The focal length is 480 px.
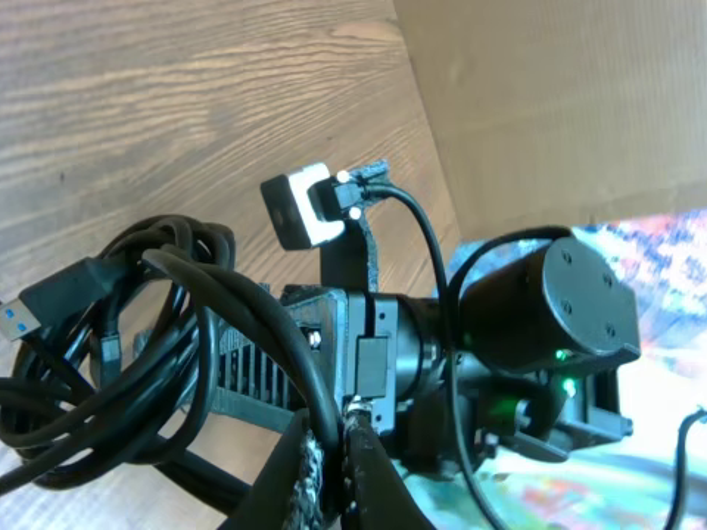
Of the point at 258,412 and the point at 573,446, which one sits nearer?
the point at 258,412

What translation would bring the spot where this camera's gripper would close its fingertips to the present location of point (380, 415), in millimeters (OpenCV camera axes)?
(16, 34, 119)

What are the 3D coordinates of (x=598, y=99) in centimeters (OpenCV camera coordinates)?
(39.1, -26.5, 77.2)

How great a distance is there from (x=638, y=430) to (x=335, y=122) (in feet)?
1.51

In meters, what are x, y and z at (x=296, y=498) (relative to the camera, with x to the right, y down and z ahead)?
(-0.007, 0.030, 0.061)

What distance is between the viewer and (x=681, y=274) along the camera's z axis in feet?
2.83

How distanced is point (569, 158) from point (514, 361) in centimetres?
69.8

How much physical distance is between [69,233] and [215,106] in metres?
0.19

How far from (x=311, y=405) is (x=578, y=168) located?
866 millimetres

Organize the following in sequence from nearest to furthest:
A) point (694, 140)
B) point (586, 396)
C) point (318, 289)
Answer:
point (318, 289)
point (586, 396)
point (694, 140)

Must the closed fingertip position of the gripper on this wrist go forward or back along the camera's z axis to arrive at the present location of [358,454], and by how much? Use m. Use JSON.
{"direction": "back", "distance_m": 0.022}

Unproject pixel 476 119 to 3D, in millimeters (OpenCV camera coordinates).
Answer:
(220, -260, 864)

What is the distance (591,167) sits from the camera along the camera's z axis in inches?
32.42

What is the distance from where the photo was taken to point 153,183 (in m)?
0.37

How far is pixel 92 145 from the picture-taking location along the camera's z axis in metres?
0.33

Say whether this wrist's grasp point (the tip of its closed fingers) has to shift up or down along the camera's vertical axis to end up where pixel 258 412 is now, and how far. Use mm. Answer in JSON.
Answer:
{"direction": "down", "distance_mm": 26}

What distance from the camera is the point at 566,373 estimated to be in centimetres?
25.7

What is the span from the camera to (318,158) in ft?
1.87

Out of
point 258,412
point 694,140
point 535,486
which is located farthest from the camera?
point 535,486

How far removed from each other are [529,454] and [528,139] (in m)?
0.68

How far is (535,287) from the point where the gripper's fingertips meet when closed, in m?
0.15

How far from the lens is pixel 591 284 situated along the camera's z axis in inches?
9.10

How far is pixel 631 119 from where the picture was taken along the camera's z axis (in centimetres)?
76.7

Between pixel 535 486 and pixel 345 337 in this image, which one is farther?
pixel 535 486

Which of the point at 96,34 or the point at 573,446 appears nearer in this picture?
the point at 573,446

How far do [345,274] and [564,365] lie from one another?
117 millimetres

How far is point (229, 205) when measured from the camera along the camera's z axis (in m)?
0.43
